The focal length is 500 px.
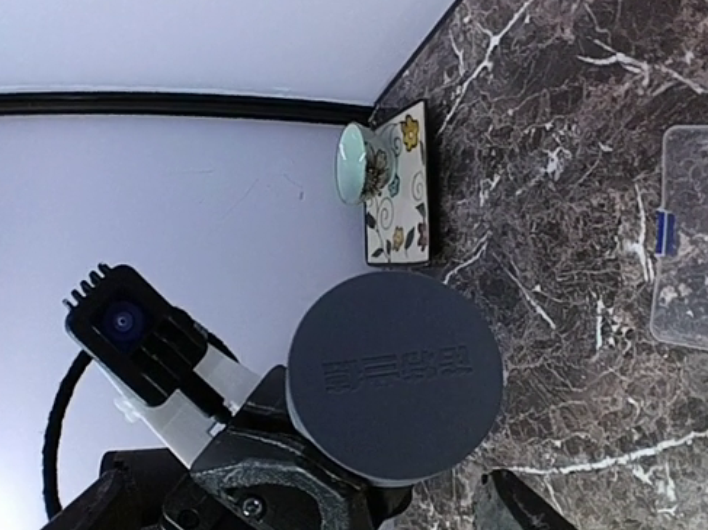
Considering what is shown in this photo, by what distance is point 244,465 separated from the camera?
135 millimetres

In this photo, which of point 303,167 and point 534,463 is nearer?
point 534,463

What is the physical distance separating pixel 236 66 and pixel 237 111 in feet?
0.340

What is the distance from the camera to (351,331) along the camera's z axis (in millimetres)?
115

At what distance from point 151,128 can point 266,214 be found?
24.2 centimetres

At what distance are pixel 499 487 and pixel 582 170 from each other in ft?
1.139

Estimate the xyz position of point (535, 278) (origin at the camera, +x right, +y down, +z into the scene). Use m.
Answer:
(0.166, 0.012, 0.435)

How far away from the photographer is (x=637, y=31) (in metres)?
0.302

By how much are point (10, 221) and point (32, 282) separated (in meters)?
0.108

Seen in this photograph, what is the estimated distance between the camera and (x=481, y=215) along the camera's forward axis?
0.517m

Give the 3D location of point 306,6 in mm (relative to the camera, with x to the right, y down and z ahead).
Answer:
(-56, -328, 573)

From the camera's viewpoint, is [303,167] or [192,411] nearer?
[192,411]

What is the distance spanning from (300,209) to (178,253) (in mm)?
210

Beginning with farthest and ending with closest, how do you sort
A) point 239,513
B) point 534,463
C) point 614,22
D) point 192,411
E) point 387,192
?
point 387,192, point 534,463, point 614,22, point 192,411, point 239,513

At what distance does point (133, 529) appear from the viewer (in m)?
0.091

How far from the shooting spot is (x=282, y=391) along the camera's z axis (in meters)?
0.164

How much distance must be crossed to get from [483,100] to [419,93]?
15.8cm

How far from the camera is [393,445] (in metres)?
0.103

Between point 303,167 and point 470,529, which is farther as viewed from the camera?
point 303,167

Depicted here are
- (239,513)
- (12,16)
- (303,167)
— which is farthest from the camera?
(303,167)

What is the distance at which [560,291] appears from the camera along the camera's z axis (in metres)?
0.404

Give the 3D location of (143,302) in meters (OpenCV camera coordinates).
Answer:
(-0.079, 0.015, 0.175)

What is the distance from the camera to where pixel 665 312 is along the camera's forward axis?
29.9 cm
